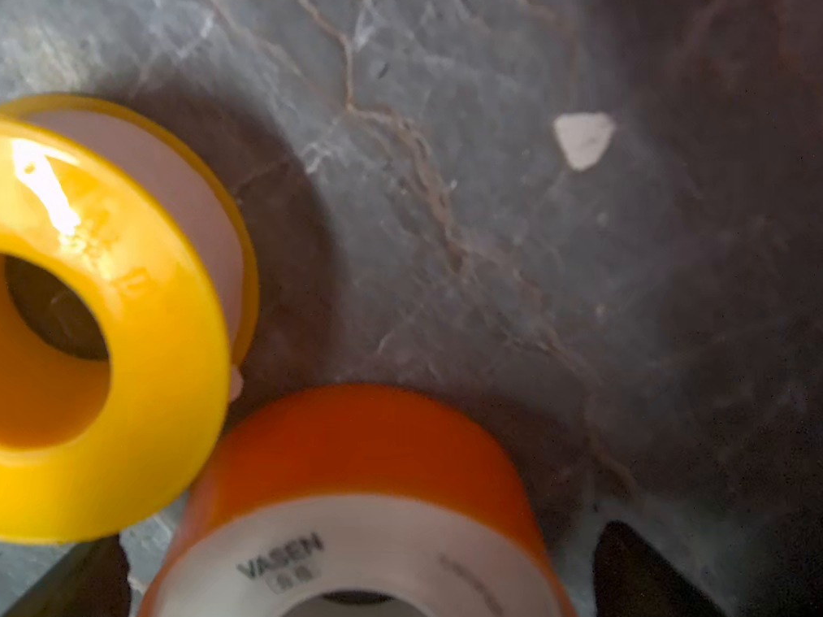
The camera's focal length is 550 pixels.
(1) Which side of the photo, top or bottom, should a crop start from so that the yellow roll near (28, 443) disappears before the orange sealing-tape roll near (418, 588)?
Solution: Top.
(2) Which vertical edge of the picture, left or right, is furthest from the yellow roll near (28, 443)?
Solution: Right.
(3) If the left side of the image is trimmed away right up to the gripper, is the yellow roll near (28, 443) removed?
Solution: Yes.
